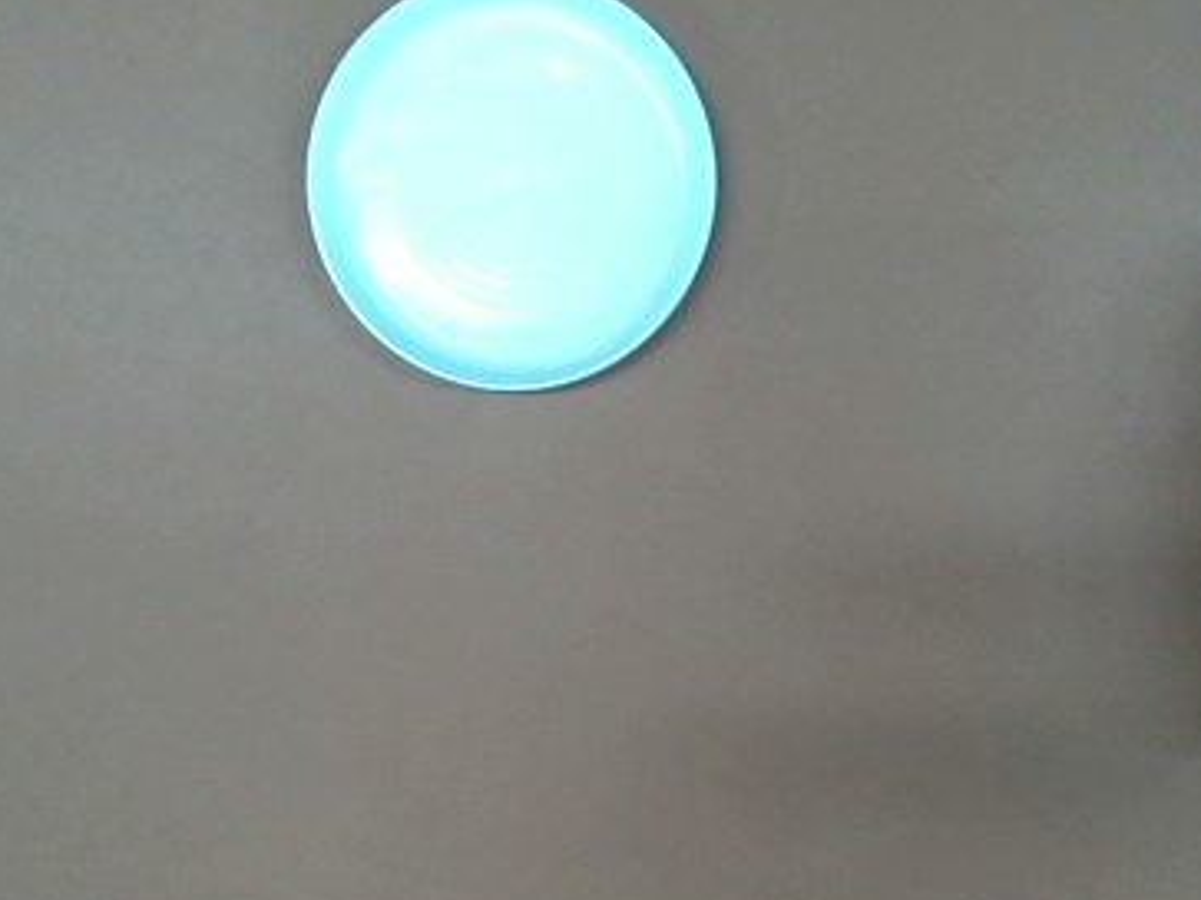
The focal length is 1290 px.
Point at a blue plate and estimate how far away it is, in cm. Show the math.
Pixel: (507, 153)
Opposite edges: (309, 180), (716, 180)
Span in the image = 716 - 309 = 407 px
Real span: about 18.5 cm
Depth = focal length * real span / span in the image = 1290 * 18.5 / 407 = 58.6 cm
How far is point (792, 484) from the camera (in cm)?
61.7
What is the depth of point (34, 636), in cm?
62.8
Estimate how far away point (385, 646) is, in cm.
62.8
